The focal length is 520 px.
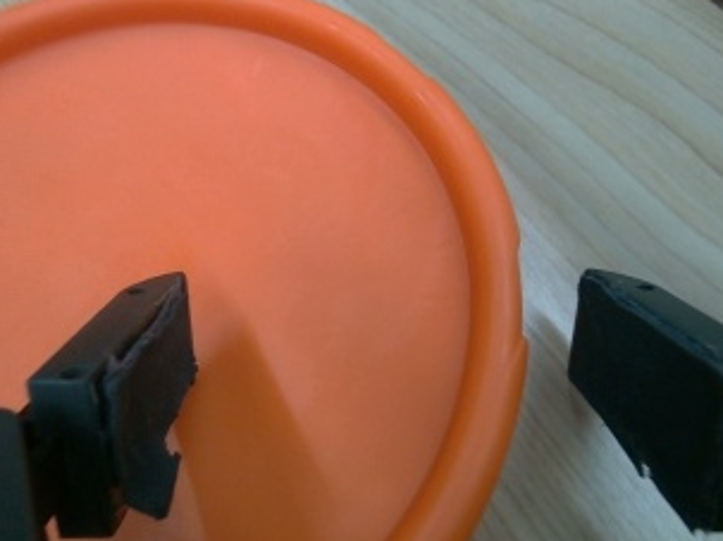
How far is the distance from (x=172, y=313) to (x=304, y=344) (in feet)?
0.09

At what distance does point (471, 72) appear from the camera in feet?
0.43

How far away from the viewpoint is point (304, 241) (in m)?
0.10

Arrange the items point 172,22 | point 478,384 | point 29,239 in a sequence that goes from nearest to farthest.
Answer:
point 478,384
point 29,239
point 172,22

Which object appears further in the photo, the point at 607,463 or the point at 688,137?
the point at 688,137

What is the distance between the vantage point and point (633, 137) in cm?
12.3

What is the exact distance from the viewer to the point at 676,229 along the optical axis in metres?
0.12

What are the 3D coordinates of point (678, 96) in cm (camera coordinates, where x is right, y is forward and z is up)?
(7.6, 12.7, 4.2)

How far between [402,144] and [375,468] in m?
0.07

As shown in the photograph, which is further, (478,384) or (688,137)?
(688,137)

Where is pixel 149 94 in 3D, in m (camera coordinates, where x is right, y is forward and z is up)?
(-0.053, 0.125, 0.044)

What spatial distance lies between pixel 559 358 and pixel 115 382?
7.4 cm

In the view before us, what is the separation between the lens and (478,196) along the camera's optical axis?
9.8 centimetres

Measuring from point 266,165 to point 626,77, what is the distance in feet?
0.30

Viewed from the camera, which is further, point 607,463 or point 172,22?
point 172,22

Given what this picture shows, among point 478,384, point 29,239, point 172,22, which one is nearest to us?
point 478,384

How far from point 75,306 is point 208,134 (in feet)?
0.16

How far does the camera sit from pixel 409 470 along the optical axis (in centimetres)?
8.7

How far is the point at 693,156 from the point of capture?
0.396 ft

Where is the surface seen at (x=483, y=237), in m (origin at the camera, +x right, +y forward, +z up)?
(0.022, 0.096, 0.006)

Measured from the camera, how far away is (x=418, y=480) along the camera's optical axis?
8.6 cm

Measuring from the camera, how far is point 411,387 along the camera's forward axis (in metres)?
0.09
